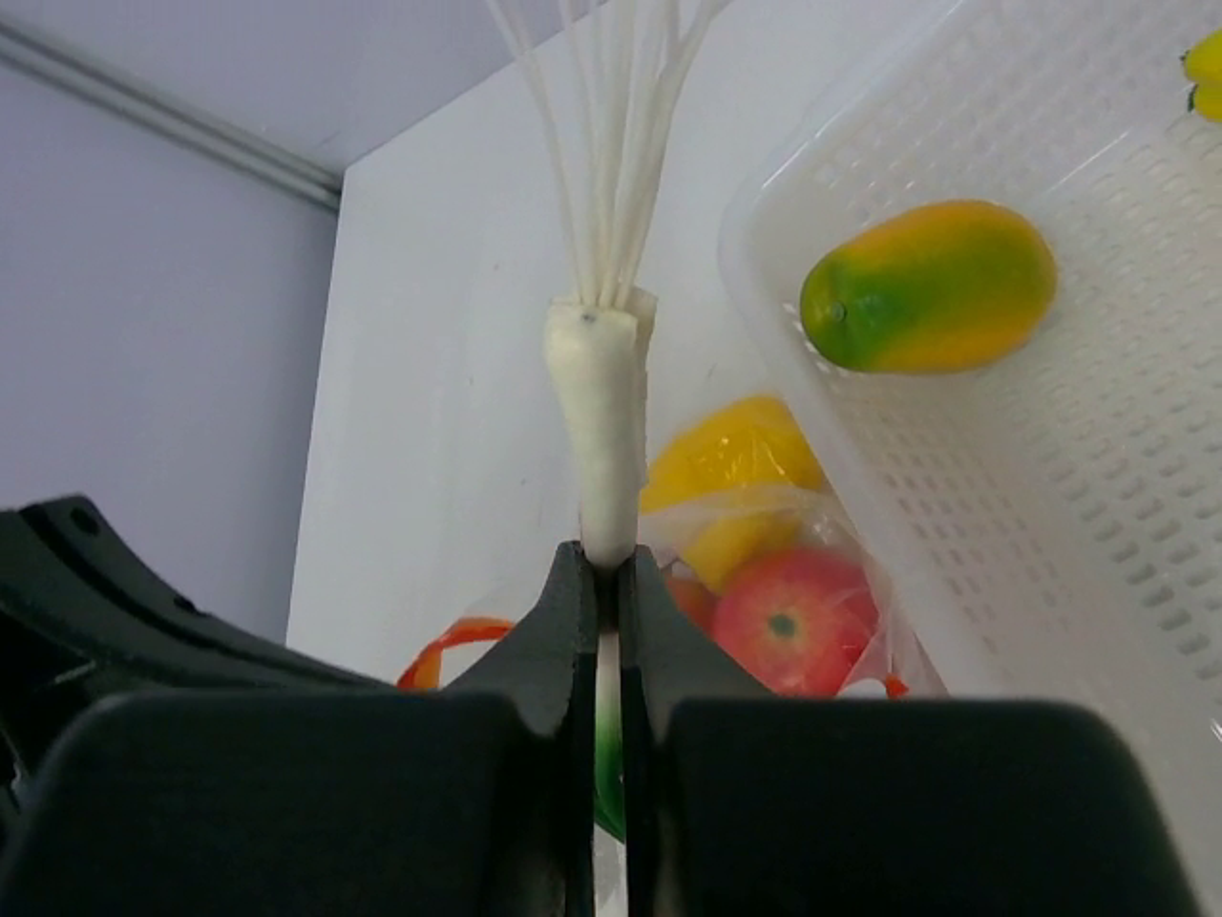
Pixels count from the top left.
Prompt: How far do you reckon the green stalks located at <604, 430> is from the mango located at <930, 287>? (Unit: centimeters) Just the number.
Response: 19.6

